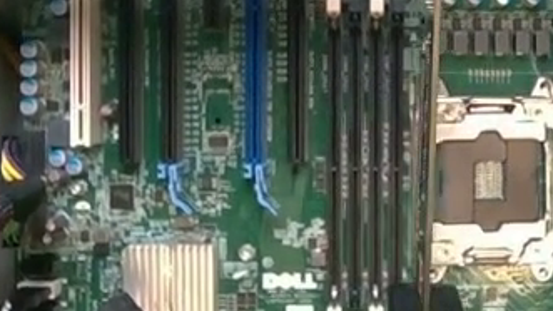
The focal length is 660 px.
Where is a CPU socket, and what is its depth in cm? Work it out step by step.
Location: (500, 146)
Edges: (497, 99), (497, 263)
Apparent size = 263 - 99 = 164 px
Physical size ~ 8.2 cm
Distance = focal length * physical size / apparent size = 660 * 8.2 / 164 = 33.0 cm
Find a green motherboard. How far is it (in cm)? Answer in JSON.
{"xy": [236, 176], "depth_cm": 32.9}
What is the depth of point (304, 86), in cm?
32.6
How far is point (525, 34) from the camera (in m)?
0.33
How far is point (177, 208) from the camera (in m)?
0.33
